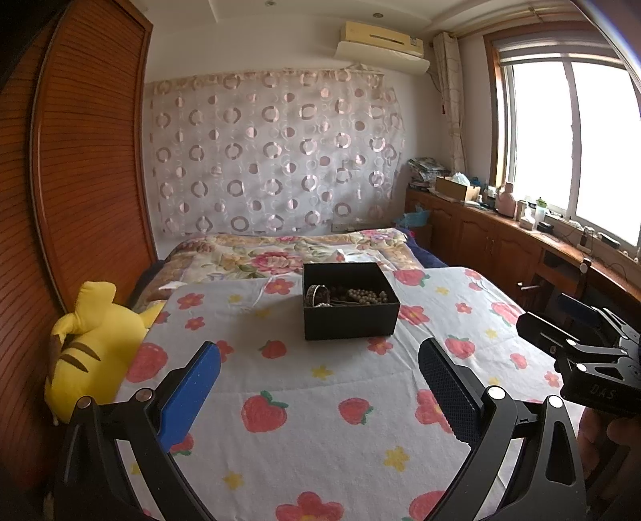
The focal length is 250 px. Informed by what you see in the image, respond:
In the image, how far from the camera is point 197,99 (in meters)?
1.487

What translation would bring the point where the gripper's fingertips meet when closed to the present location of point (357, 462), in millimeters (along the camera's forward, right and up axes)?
(44, 34, -138)

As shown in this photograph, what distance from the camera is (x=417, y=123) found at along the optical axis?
6.359 ft

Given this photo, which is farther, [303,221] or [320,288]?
[303,221]

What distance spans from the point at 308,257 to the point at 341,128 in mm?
1344

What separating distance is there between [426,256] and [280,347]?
114.5 cm

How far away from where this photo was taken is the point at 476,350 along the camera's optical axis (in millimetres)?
295

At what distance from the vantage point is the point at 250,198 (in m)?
1.987

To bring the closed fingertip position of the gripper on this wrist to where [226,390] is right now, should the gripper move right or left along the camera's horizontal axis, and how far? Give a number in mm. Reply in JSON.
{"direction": "left", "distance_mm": 107}

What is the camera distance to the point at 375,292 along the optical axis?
405 millimetres

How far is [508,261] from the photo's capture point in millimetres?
1177

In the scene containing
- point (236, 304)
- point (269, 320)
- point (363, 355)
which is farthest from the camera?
point (236, 304)

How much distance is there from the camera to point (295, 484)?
0.154 m

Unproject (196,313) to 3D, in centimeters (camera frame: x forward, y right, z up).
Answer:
(37.6, -20.9, -6.8)

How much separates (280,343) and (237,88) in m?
2.113

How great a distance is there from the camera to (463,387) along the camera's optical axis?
6.9 centimetres

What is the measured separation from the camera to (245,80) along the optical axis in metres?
1.512

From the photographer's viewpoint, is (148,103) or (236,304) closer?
(236,304)

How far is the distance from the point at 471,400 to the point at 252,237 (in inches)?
59.14

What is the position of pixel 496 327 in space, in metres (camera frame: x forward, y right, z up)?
(0.334, 0.300, -0.093)

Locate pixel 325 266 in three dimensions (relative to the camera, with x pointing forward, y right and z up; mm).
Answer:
(412, 9, 11)

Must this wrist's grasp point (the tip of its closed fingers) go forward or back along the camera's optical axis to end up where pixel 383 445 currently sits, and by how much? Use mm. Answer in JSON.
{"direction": "forward", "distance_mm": 59}

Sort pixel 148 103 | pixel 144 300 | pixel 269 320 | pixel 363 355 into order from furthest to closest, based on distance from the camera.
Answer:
pixel 148 103 → pixel 144 300 → pixel 269 320 → pixel 363 355

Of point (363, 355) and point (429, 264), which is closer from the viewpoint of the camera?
point (363, 355)

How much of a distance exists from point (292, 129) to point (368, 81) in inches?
33.48

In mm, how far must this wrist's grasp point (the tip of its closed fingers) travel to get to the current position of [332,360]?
184

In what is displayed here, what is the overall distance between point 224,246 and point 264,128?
1.147 m
